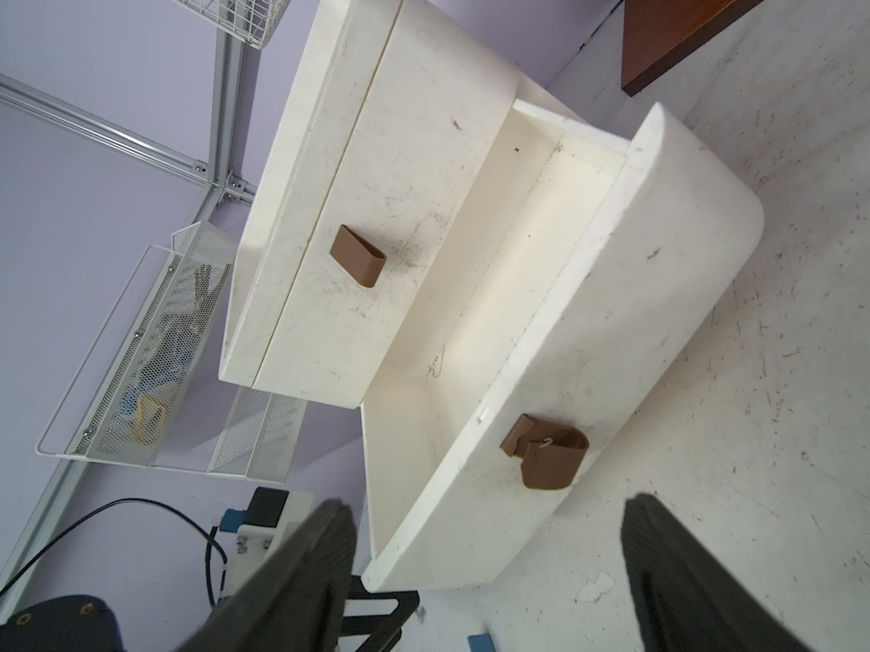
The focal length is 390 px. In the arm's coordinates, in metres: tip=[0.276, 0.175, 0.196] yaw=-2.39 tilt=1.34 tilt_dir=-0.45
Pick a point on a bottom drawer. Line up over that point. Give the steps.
Bottom drawer: pixel (601, 241)
Spot straight below the gripper: (832, 575)
Offset right in the picture ≈ 0.025 m, after correcting for the viewing angle (in raw pixels, the point is left of the landing spot)
Offset up in the picture ≈ 0.088 m
Picture right, in the arm's axes = (cos(yaw), sin(yaw)) = (cos(-2.39), sin(-2.39)) = (-0.731, -0.683)
Picture up, in the arm's axes = (-sin(yaw), cos(yaw)) = (0.683, -0.731)
Move = offset right · picture right + offset up · picture up = 0.025 · (-0.731, -0.683) + 0.088 · (0.683, -0.731) = (0.042, -0.081) m
New position = tip + move = (0.276, 0.175) + (0.042, -0.081) = (0.318, 0.094) m
Length of the move = √(0.042² + (-0.081)²) = 0.091 m
Already lined up (within 0.02 m)? 0.091 ≥ 0.02, so no
